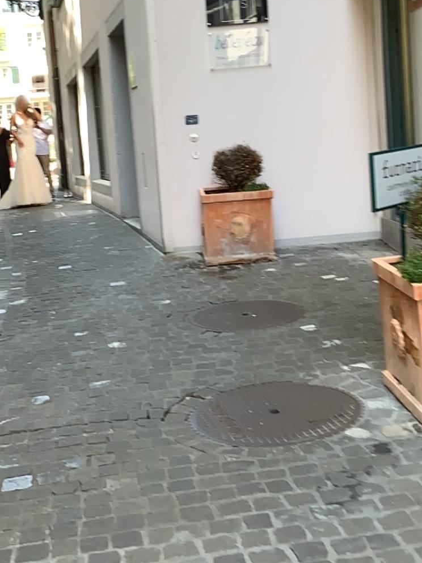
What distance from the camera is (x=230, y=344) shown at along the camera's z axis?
4859 millimetres

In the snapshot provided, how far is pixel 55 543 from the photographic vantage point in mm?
2864

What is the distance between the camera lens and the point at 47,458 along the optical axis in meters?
3.53

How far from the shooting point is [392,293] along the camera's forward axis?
3.60 metres

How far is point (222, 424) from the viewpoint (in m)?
3.73

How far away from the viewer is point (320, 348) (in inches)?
182

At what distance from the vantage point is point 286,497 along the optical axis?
120 inches

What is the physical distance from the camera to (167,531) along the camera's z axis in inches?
114

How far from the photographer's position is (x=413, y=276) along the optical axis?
349 cm
